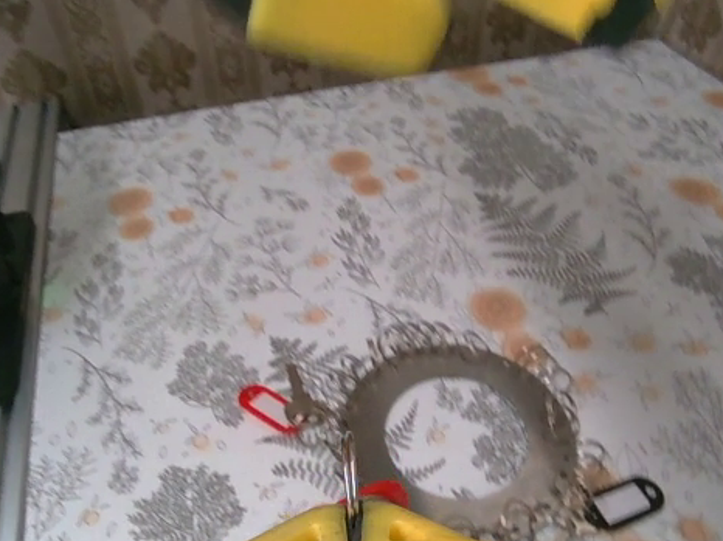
1. Does the point at (619, 414) or the point at (503, 76) sit farther from the camera?
point at (503, 76)
2. Taking depth into account, what's the distance between the point at (595, 223) and the point at (377, 534)? Answer in centimeters.
47.4
3. Tell me if the point at (531, 112) is farther away than the point at (595, 223). Reply YES or NO.
YES
